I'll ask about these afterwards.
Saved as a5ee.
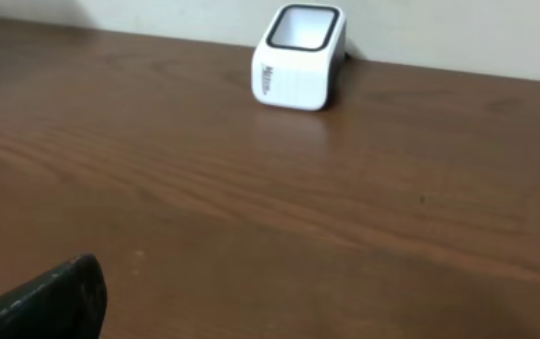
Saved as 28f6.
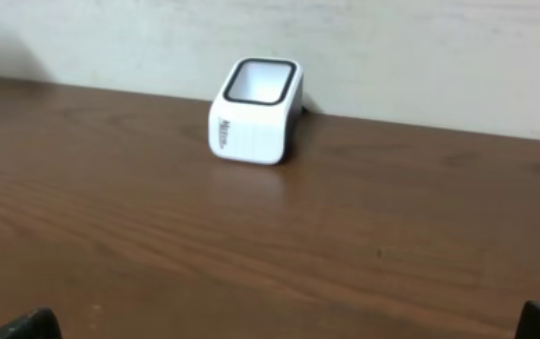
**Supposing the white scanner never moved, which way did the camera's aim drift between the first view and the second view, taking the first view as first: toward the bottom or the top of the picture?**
The top

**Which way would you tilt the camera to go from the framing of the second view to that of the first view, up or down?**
Down

